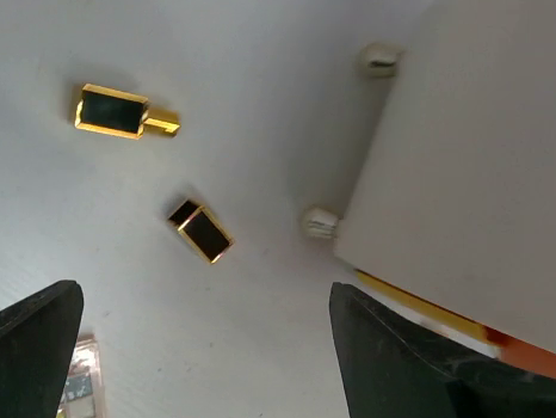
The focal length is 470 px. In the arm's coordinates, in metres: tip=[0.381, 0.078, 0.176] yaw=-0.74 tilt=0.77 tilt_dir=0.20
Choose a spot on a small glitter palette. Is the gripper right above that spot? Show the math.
Small glitter palette: pixel (81, 416)
Going straight down, the gripper lands at: (82, 199)
Error right in the image ≈ -0.013 m
Error up in the image ≈ -0.152 m
Image right, in the arm's axes = (cos(yaw), sin(yaw)) = (cos(-0.74), sin(-0.74)) = (0.738, -0.674)
Image up, in the arm's axes = (-sin(yaw), cos(yaw)) = (0.674, 0.738)
Move = error right × image right + error up × image up = -0.013 × (0.738, -0.674) + (-0.152) × (0.674, 0.738) = (-0.112, -0.103) m
New position = tip + move = (0.381, 0.078) + (-0.112, -0.103) = (0.269, -0.025) m
Length of the move = √((-0.112)² + (-0.103)²) = 0.152 m
Lined up (within 0.02 m)? 0.152 ≥ 0.02, so no
